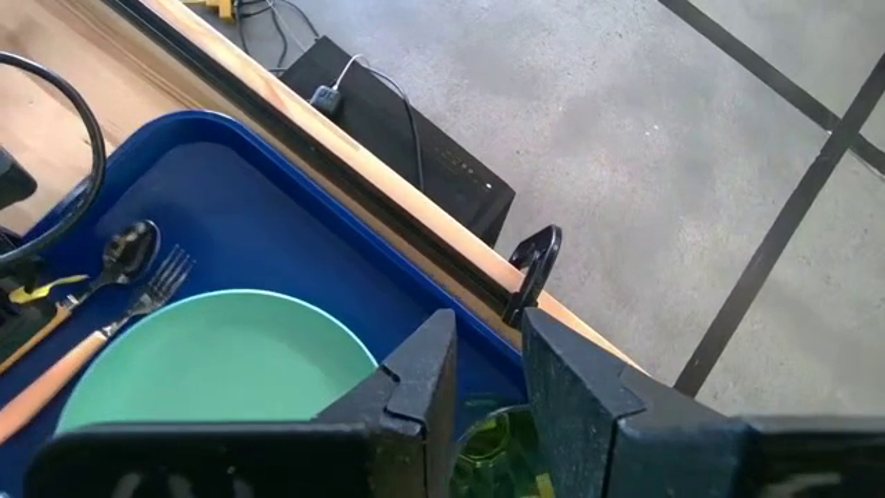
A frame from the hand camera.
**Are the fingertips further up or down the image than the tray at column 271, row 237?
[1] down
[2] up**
[1]

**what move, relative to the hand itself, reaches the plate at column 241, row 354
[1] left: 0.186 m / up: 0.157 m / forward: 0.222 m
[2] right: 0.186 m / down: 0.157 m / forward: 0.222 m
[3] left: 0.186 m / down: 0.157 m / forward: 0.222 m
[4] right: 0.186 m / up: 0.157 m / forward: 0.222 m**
[3]

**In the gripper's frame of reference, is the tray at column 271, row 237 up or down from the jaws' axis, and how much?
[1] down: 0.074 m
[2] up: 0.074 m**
[1]

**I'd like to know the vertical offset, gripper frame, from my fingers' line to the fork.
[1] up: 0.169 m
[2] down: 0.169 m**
[2]

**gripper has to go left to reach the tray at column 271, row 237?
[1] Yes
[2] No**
[1]

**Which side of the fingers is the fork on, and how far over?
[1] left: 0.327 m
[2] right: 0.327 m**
[1]

